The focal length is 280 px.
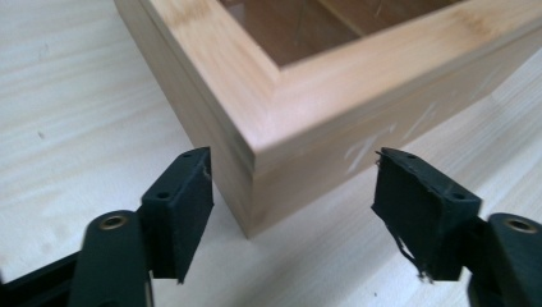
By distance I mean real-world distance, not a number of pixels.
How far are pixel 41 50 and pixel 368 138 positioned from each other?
0.24 metres

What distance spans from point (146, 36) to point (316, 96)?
0.12 m

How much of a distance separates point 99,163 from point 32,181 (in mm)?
35

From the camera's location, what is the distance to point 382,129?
0.13m

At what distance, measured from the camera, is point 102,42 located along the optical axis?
0.720ft

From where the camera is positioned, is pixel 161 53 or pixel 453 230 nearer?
pixel 453 230

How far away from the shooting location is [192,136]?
166 mm

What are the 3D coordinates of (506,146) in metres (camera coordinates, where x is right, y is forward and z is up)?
(0.169, 0.197, 0.005)

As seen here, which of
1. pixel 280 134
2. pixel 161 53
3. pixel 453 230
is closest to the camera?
pixel 453 230

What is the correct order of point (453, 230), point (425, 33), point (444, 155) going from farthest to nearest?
1. point (444, 155)
2. point (425, 33)
3. point (453, 230)

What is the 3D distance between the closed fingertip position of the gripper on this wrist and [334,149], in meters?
0.02

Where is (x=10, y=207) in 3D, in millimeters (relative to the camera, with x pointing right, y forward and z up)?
(-138, 146, -29)

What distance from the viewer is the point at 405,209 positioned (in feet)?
0.27

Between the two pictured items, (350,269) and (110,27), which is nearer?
(350,269)

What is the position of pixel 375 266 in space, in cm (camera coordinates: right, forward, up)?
(5.5, 14.6, -6.0)

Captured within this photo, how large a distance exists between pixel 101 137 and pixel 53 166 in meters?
0.03

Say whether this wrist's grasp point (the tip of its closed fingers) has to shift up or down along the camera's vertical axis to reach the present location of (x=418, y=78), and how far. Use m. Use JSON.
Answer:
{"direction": "up", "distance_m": 0.038}

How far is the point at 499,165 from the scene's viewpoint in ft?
0.61

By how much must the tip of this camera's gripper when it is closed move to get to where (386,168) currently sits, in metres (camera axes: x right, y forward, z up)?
(0.029, -0.022, 0.003)

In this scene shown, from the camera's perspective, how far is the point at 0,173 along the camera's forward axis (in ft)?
0.51

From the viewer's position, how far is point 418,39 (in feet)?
0.40

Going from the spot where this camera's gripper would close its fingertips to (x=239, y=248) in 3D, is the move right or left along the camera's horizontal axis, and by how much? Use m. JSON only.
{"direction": "left", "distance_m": 0.026}

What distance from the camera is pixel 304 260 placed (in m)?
0.14

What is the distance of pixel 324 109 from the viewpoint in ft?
0.32

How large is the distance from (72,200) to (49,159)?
3.4 cm

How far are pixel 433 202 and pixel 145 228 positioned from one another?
0.242ft

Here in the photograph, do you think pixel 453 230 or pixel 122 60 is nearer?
pixel 453 230
